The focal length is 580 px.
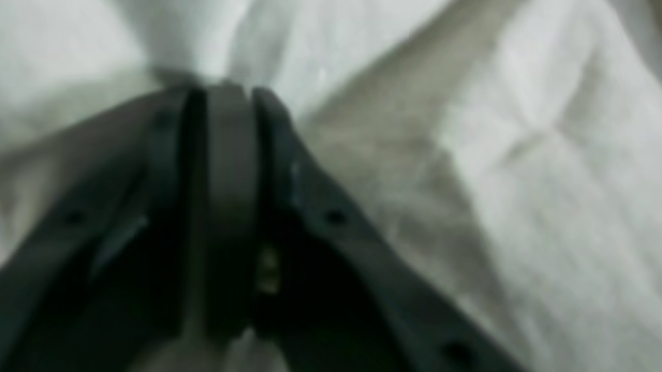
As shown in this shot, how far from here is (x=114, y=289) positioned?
8.1 centimetres

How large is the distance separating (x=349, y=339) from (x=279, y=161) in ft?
0.101

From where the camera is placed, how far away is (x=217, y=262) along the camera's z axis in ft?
0.302

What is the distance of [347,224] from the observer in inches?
3.46

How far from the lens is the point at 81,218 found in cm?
8.1

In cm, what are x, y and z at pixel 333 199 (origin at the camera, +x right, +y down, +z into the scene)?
(0.0, 0.2, 9.3)

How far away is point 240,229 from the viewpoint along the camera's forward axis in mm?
91

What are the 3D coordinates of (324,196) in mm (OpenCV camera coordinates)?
(-2, 2, 93)

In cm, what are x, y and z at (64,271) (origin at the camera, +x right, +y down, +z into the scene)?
(-3.4, 1.1, 7.0)

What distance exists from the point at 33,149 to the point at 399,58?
8.9cm

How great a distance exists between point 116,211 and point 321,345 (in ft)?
0.117

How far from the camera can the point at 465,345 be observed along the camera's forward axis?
69mm

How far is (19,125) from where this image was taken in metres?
0.103

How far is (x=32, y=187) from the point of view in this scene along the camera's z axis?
10.6 cm

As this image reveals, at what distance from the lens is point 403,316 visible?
2.79 inches
